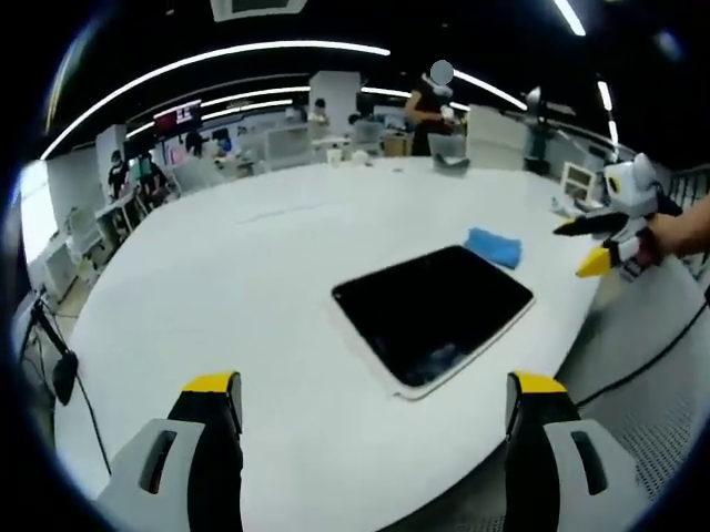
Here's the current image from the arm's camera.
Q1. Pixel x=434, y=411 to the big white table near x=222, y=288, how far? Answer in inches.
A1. 12.0 inches

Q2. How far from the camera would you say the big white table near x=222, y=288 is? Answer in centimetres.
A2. 29.1 centimetres

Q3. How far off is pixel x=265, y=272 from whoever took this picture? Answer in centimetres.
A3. 32.4 centimetres

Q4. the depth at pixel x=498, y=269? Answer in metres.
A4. 0.312 metres

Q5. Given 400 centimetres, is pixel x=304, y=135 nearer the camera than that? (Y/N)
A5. Y

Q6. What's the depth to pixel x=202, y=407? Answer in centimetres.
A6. 6.3 centimetres

